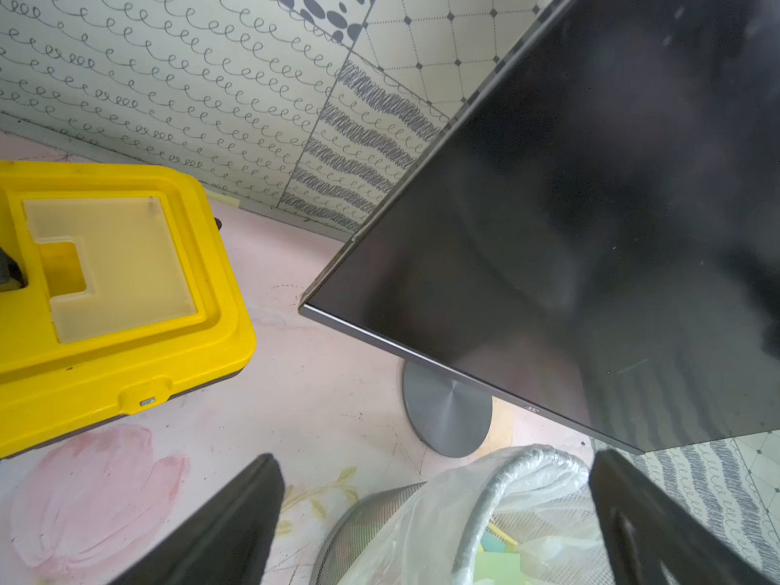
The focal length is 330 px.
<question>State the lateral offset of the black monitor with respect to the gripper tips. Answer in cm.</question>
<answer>Right 12.2 centimeters.</answer>
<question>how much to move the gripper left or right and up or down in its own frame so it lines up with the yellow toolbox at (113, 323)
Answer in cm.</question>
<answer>Left 20.7 centimeters / down 2.7 centimeters.</answer>
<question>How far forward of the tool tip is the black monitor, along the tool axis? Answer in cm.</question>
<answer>Roughly 13.6 centimeters.</answer>
